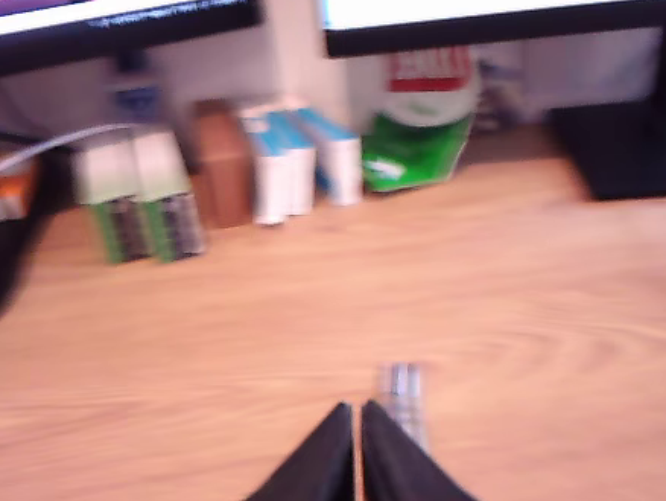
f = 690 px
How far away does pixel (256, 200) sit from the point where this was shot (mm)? 501 mm.
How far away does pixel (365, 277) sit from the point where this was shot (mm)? 421 mm.
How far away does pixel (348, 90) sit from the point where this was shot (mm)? 598 mm.
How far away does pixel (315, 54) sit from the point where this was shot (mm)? 581 mm.
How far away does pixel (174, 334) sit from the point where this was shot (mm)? 391 mm.
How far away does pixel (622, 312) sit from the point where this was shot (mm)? 362 mm.
